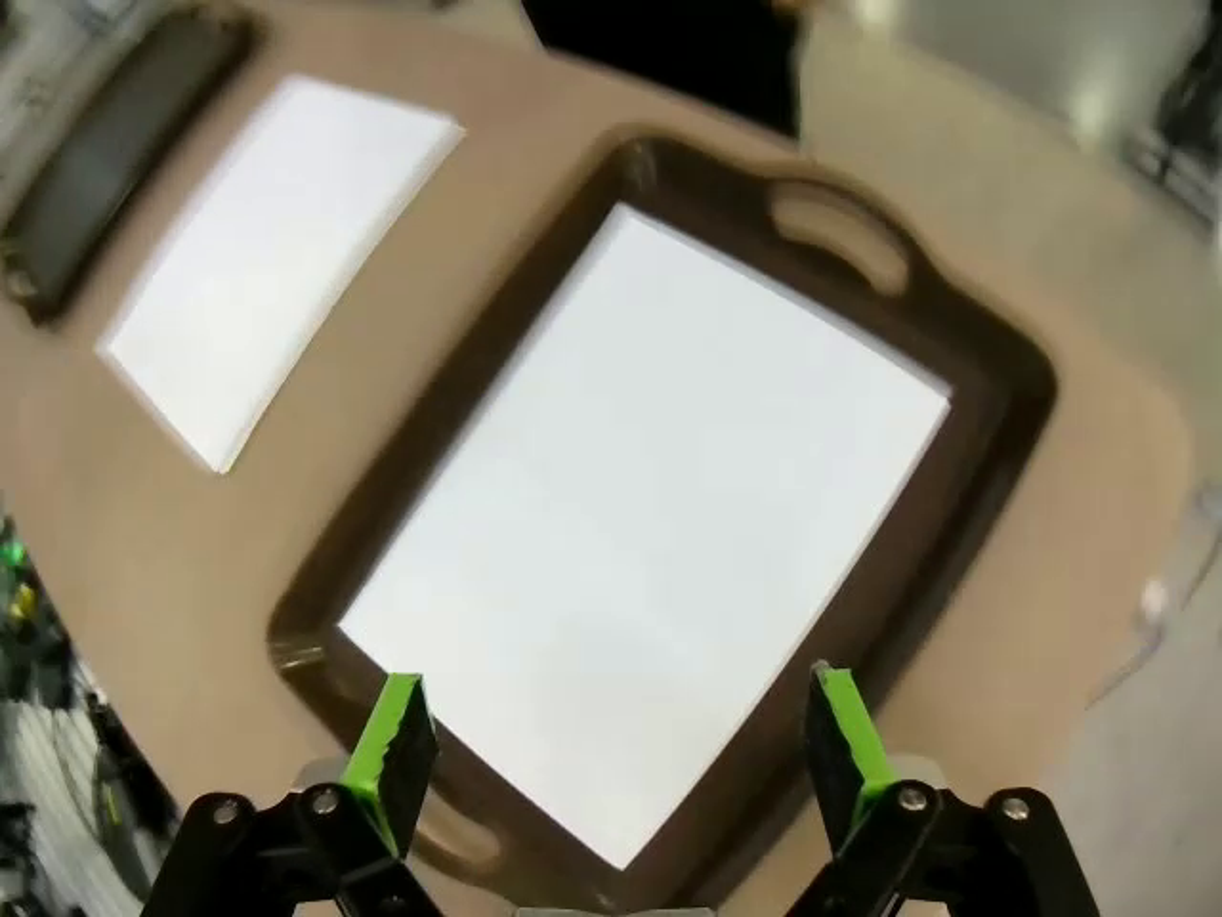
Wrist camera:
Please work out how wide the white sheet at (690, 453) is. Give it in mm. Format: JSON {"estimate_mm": 210}
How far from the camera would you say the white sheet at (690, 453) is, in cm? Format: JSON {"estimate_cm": 35.3}
